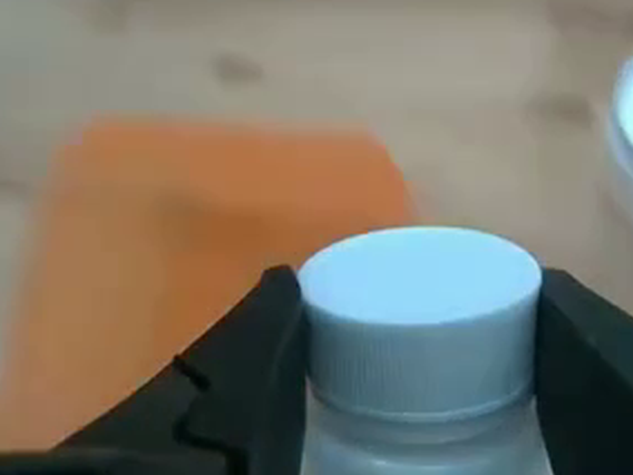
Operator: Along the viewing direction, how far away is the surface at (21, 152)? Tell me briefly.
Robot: Close to 355 millimetres.
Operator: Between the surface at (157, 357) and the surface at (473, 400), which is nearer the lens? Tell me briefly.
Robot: The surface at (473, 400) is closer to the camera.
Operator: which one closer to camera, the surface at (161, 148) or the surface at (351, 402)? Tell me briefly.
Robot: Going with the surface at (351, 402).
